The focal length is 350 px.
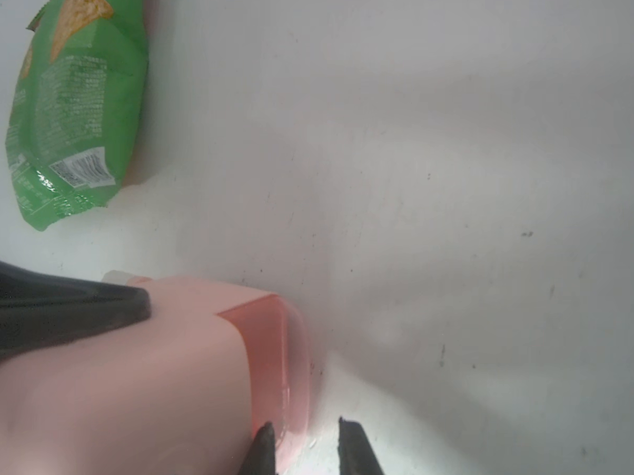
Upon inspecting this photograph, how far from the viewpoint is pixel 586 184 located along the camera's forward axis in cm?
9.9

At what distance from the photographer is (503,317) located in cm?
10.4

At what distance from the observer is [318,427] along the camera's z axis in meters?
0.126

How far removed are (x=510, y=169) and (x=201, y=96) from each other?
0.454 ft

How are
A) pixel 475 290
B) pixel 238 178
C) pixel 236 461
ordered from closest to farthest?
pixel 236 461 < pixel 475 290 < pixel 238 178

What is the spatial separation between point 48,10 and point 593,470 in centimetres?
30.0

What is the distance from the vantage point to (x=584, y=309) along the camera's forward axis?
0.096 meters

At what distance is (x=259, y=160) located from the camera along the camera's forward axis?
0.151 metres

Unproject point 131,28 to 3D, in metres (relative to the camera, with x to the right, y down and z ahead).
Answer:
(-0.098, -0.103, 0.176)

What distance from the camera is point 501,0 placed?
0.112 meters

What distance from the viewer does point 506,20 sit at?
111 millimetres

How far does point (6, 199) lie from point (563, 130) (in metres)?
0.401

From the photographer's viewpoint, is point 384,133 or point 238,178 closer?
point 384,133

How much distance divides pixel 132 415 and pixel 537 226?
108 mm

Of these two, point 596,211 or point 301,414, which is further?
point 301,414

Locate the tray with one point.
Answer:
[275,362]

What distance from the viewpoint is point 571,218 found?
99 millimetres

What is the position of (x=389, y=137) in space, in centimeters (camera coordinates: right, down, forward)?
(2.4, -3.2, 12.4)
